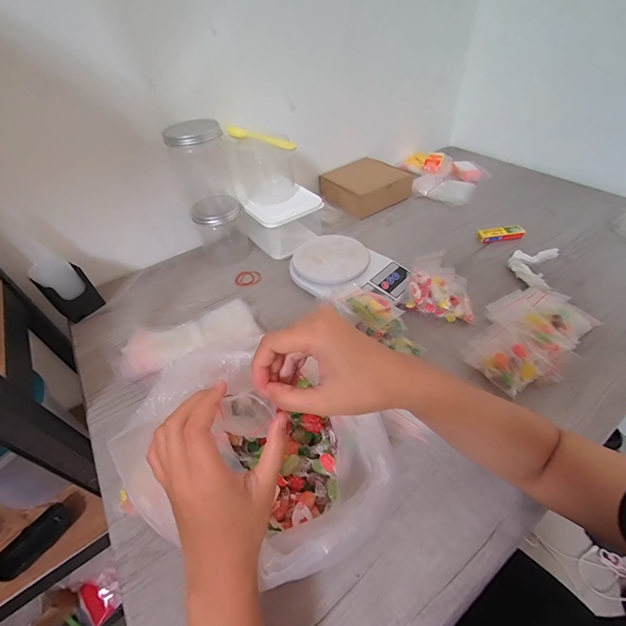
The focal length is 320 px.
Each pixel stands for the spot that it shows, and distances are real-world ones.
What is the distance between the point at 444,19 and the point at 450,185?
1.175 ft

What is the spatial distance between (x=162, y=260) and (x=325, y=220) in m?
0.353

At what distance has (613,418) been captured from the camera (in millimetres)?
375

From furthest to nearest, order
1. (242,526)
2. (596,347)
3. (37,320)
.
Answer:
(37,320) > (596,347) > (242,526)

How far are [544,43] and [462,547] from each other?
1.806 ft

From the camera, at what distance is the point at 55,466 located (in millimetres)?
405

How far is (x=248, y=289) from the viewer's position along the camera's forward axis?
57.7 cm

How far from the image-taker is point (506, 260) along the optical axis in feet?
1.918

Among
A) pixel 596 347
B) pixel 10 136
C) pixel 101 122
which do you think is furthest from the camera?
pixel 101 122

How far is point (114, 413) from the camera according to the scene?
0.424 meters

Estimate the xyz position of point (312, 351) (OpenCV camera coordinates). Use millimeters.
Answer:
(0, 25, 210)

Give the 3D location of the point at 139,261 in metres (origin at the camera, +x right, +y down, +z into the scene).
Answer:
(-0.351, -0.104, 0.648)

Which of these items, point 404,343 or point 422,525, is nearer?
point 422,525

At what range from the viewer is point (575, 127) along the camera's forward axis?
1.755 ft

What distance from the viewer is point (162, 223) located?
0.643 meters

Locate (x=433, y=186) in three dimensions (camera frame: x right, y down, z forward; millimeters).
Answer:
(297, -312, 790)

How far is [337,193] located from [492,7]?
407 millimetres

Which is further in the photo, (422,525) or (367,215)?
(367,215)

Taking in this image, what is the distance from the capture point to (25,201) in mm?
510

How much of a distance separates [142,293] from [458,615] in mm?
626

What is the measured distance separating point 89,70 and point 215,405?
0.570m

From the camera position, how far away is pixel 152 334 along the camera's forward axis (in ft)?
1.622
